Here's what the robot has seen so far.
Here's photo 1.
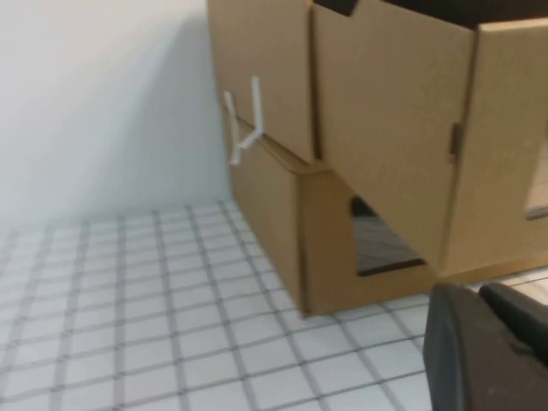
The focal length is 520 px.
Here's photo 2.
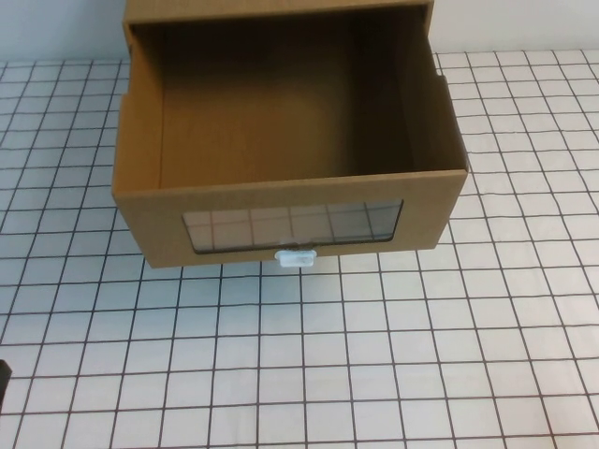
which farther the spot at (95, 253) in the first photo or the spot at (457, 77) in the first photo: The spot at (95, 253) in the first photo.
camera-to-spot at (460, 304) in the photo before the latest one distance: 10.3 centimetres.
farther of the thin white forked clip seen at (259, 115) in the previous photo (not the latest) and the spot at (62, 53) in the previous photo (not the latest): The spot at (62, 53) in the previous photo (not the latest).
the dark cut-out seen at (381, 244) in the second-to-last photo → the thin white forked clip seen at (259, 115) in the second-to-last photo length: 17.3 centimetres.
